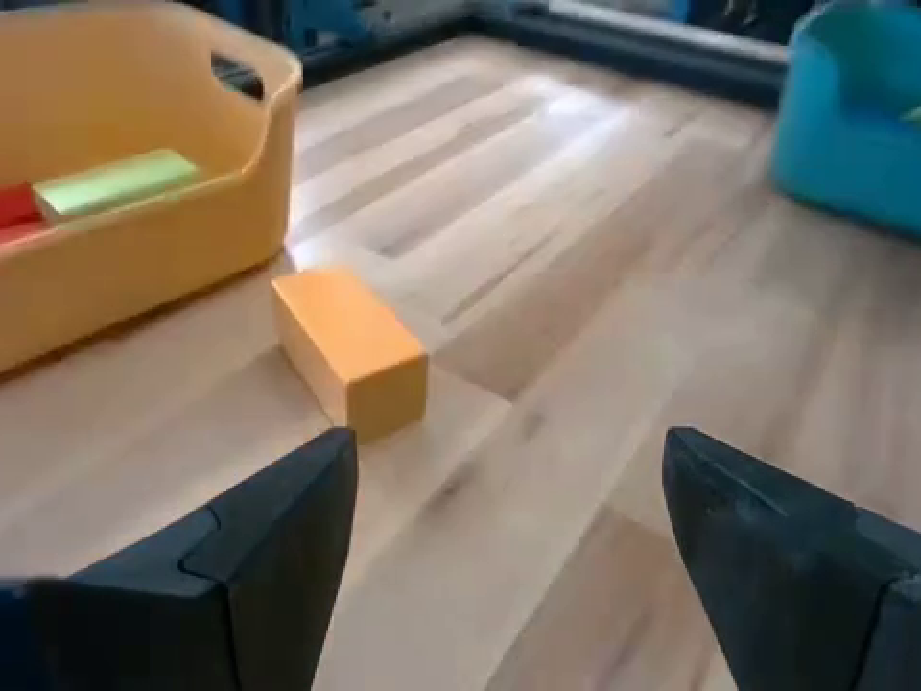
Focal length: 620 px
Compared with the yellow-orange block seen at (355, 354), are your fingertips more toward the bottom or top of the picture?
bottom
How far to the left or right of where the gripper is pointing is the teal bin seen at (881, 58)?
right by 10.0 inches
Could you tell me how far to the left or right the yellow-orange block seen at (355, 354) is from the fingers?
left by 1.7 inches
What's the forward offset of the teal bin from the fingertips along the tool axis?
13.1 inches
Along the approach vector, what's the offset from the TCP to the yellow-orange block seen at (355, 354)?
3.3 inches
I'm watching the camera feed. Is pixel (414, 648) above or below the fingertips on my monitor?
below
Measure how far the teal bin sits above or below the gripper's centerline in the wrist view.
up by 3.8 inches
